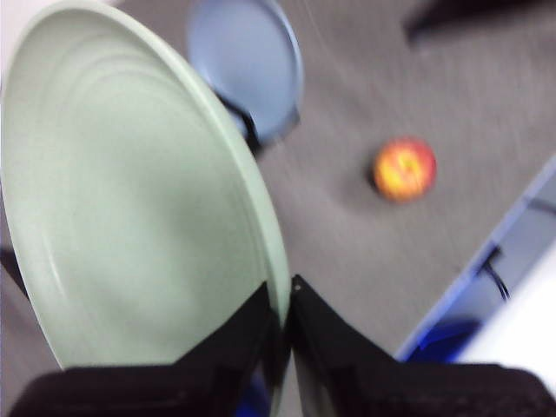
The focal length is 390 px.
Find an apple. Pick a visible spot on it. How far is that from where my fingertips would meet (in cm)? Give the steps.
Where the fingertips would meet: pixel (287, 303), depth ≈ 12.3 cm
Apple: pixel (404, 169), depth ≈ 46.5 cm
Forward = object depth - fingertip depth = 46.5 - 12.3 = 34.2 cm
Right of the fingertips ≈ 14.0 cm
Down from the fingertips ≈ -7.6 cm
Total distance = √(forward² + right² + down²) = √(34.2² + 14.0² + (-7.6)²) = 37.7 cm
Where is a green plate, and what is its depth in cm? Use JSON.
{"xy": [142, 219], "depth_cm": 18.5}
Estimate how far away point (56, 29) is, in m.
0.16
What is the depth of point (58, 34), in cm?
15.8
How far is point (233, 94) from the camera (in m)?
0.56
